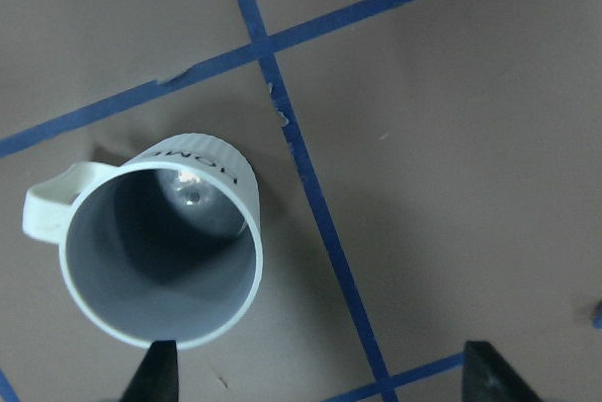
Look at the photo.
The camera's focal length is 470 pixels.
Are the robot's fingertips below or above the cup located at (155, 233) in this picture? below
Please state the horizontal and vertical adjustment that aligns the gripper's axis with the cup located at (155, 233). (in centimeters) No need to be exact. left by 8 centimetres, then up by 2 centimetres
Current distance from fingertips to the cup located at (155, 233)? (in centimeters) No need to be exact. 13 centimetres
